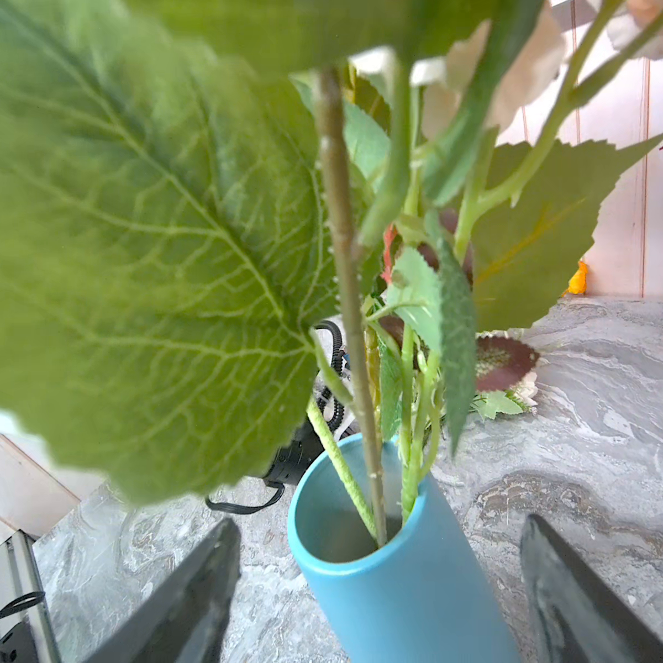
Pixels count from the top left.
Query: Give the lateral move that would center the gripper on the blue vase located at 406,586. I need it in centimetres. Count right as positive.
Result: 1.3
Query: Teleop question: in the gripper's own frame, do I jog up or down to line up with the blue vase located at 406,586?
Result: down
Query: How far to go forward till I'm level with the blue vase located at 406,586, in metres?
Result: 0.027
